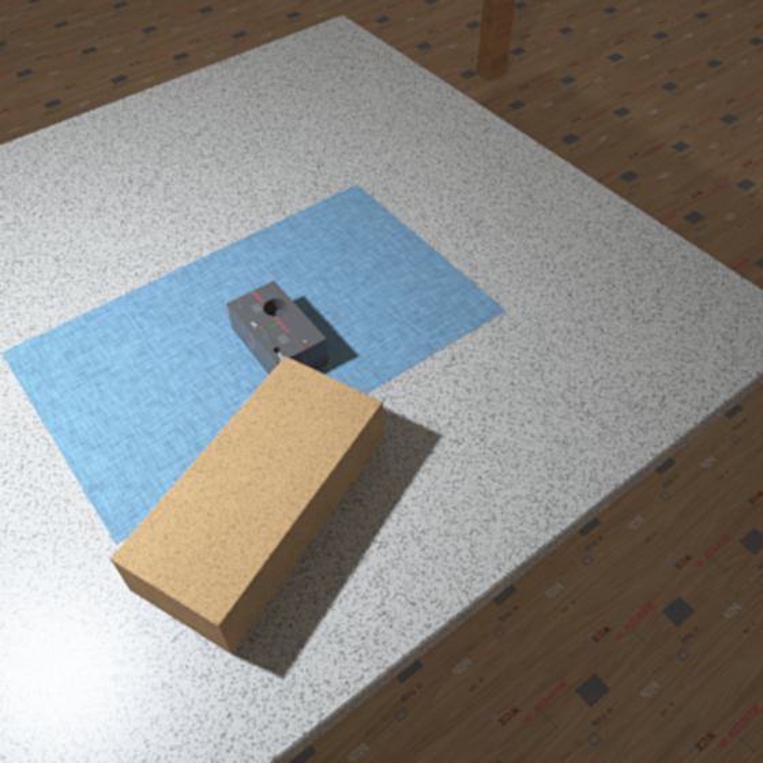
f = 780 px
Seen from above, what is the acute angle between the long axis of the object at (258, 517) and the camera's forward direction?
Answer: 31 deg
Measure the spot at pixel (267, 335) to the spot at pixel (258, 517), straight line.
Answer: 0.21 metres
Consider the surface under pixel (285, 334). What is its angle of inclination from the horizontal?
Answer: 0 deg
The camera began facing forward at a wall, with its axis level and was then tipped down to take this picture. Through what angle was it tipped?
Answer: 52 deg
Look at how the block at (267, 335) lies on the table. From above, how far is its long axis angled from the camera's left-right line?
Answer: 55 deg
